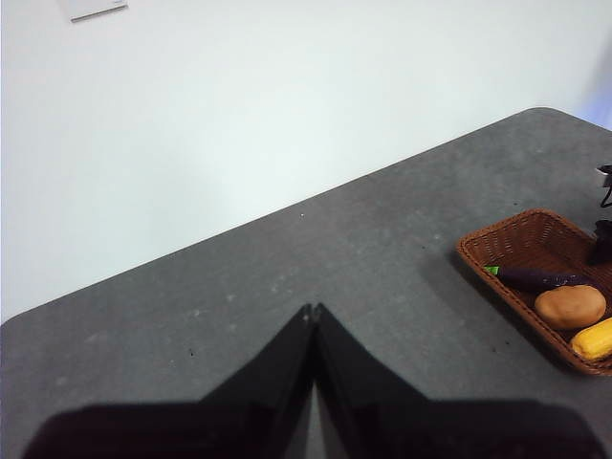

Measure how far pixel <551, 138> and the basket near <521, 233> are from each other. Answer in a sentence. The distance of pixel <551, 138> from the basket near <521, 233> is about 41.2 cm.
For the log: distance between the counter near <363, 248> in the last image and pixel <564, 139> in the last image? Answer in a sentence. The Euclidean distance from the counter near <363, 248> in the last image to pixel <564, 139> in the last image measures 59.1 cm.
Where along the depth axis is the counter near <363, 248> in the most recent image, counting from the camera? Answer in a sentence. Relative to the camera, the counter near <363, 248> in the most recent image sits at a depth of 85.6 cm.
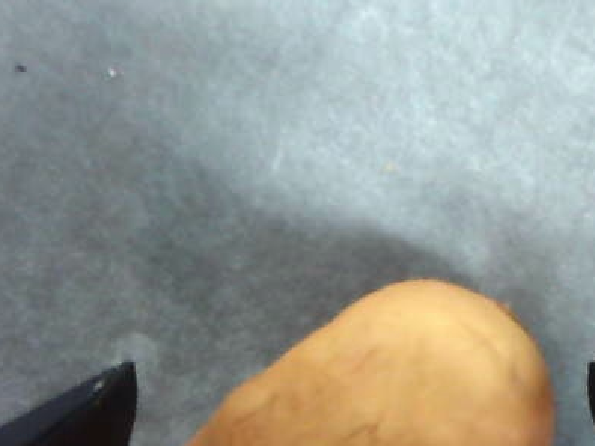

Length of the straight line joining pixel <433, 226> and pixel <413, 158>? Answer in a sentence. distance from pixel <433, 226> to pixel <413, 158> is roughly 2.0 cm
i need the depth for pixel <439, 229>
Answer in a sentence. Seen from the camera, pixel <439, 229> lies at a depth of 18.3 cm.
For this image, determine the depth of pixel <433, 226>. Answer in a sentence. Looking through the camera, pixel <433, 226> is about 18.3 cm away.
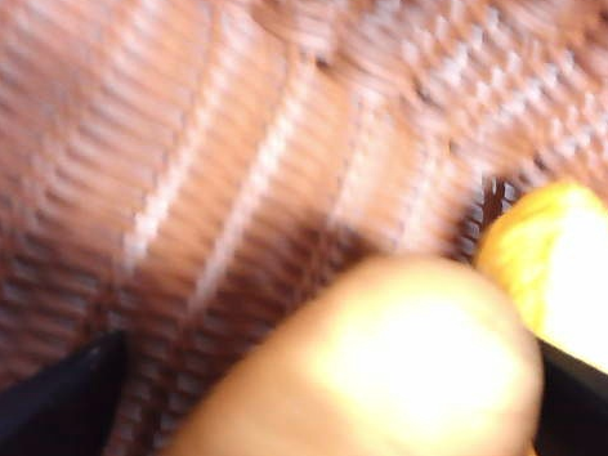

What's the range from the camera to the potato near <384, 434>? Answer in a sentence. The z-distance from the camera to the potato near <384, 434> is 8.5 cm.
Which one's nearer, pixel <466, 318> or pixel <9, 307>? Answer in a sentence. Of pixel <9, 307> and pixel <466, 318>, the one nearer the lens is pixel <466, 318>.
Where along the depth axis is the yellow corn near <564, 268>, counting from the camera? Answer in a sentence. In this image, the depth of the yellow corn near <564, 268> is roughly 13.6 cm.
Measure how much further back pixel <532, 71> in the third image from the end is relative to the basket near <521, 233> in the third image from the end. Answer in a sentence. The distance from the camera to pixel <532, 71> in the third image from the end minus the distance to the basket near <521, 233> in the third image from the end comes out to 30.9 cm.
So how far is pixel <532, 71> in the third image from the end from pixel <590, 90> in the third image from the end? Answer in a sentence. In the real scene, pixel <532, 71> in the third image from the end and pixel <590, 90> in the third image from the end are separated by 27.9 cm, point to point.
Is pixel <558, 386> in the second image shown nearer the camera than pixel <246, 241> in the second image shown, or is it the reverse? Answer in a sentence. Of pixel <558, 386> in the second image shown and pixel <246, 241> in the second image shown, nearest the camera position is pixel <558, 386> in the second image shown.
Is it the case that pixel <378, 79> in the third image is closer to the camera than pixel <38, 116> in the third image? No
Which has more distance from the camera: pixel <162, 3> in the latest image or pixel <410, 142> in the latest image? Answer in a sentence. Depth comparison of pixel <410, 142> in the latest image and pixel <162, 3> in the latest image: the farther is pixel <410, 142> in the latest image.
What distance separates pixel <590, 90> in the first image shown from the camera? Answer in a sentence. From where the picture was taken, pixel <590, 90> in the first image shown is about 123.3 cm away.
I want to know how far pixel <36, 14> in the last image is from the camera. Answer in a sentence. Pixel <36, 14> in the last image appears at a camera distance of 12.7 cm.
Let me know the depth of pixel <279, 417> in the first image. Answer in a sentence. The distance between the lens and pixel <279, 417> in the first image is 7.7 cm.
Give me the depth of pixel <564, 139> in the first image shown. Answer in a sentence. Pixel <564, 139> in the first image shown lies at roughly 104.3 cm from the camera.
